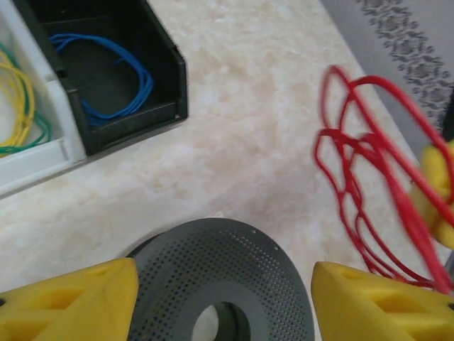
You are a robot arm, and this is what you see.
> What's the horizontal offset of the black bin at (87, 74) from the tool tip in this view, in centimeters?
Roughly 15.4 centimeters left.
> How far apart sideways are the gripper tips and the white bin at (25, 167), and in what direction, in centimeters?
Probably 16.3 centimeters left.
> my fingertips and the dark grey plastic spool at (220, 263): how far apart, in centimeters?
15.8 centimeters in a straight line.
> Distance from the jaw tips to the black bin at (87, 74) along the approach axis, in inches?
Around 10.1 inches to go.
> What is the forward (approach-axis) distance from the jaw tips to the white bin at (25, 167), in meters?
The white bin at (25, 167) is 0.135 meters ahead.
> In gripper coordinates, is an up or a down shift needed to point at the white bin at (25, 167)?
The gripper should go down.
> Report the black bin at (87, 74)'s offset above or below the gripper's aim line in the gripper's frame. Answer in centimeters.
Shift 3.4 centimeters up.
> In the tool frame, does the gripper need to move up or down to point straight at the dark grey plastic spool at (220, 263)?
Go down.
